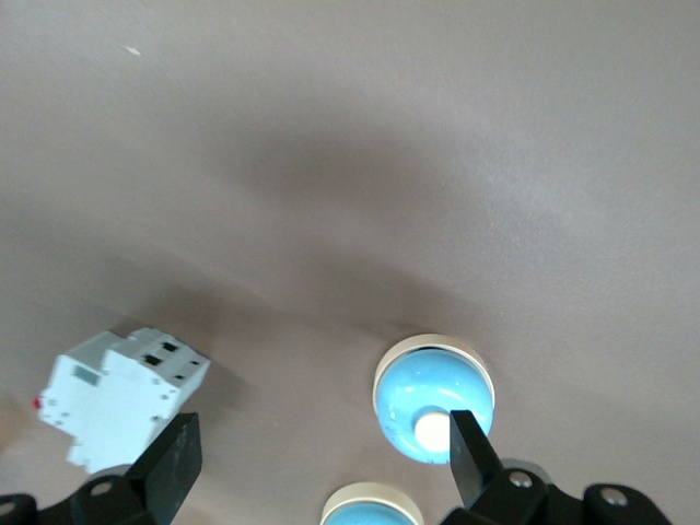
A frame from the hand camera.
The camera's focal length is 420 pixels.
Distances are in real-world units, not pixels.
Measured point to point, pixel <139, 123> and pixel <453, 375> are 21 cm apart.
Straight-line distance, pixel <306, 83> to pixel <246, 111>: 3 cm.
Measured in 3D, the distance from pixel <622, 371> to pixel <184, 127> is 26 cm.
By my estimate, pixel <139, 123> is 22 cm from the camera.
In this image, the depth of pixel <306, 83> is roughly 21 cm.
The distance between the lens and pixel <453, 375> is 21 cm.
